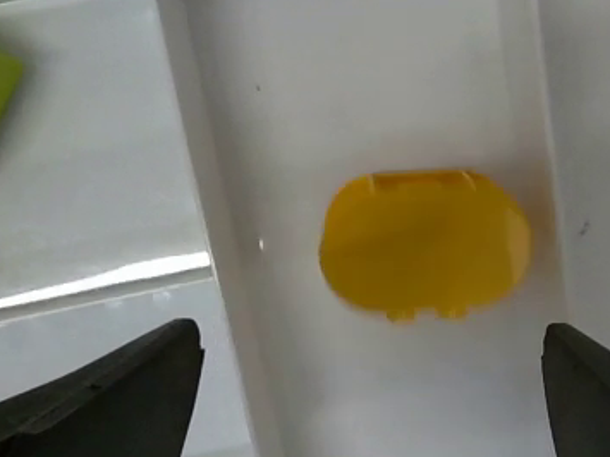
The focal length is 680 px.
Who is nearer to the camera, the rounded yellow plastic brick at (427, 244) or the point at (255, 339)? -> the rounded yellow plastic brick at (427, 244)
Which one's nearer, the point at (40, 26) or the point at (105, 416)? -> the point at (105, 416)
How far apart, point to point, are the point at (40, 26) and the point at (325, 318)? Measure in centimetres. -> 13.5 centimeters
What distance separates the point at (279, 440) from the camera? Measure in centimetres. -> 23.8 centimeters
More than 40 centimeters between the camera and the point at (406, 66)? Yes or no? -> no
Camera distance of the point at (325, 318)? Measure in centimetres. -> 23.5 centimeters
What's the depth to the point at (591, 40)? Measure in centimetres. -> 22.1 centimeters
